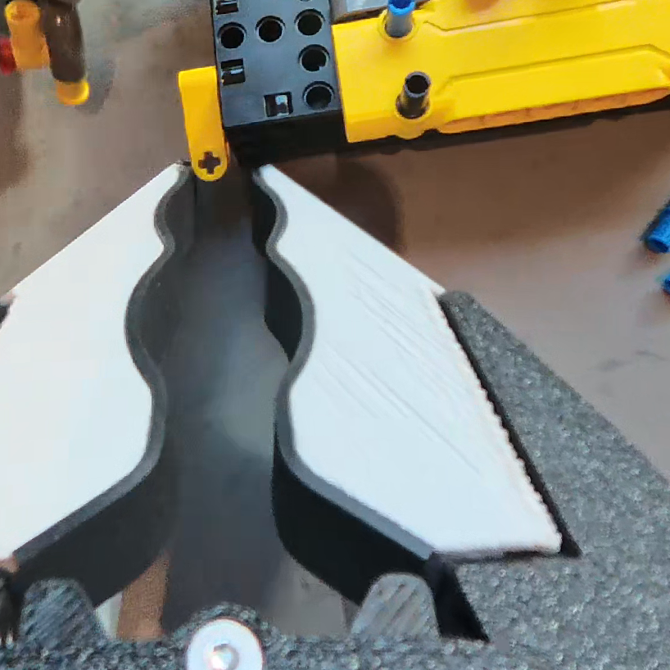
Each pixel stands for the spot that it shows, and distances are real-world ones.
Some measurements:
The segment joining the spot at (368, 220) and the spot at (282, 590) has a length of 8.0 cm.
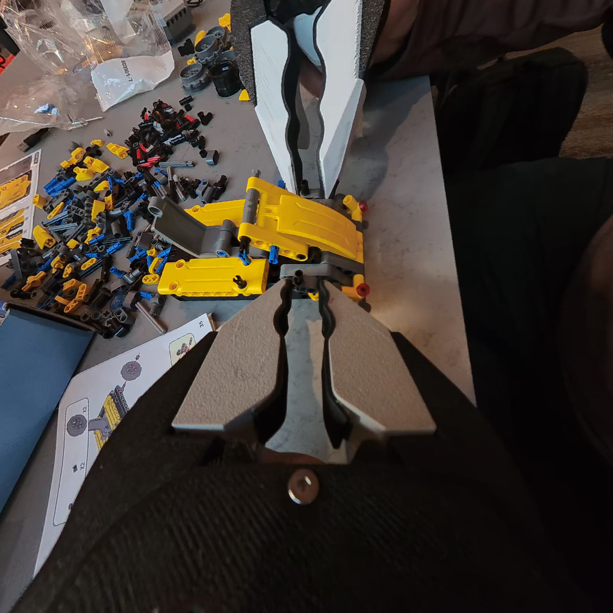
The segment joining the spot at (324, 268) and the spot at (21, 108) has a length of 43.3 cm.
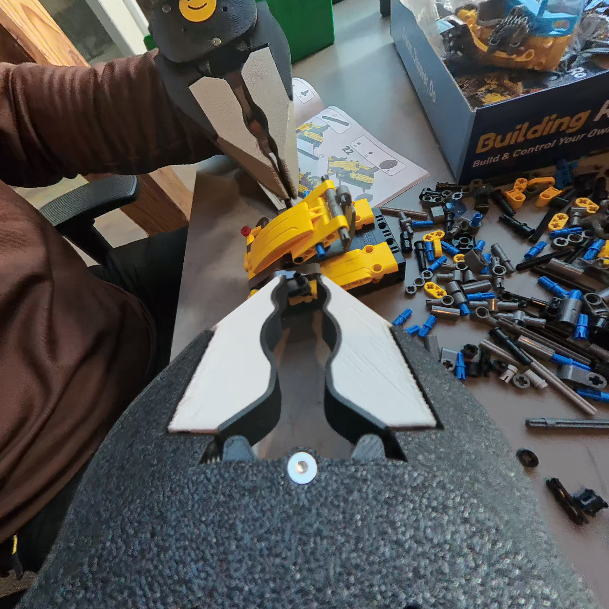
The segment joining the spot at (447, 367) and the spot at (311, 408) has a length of 8.6 cm.
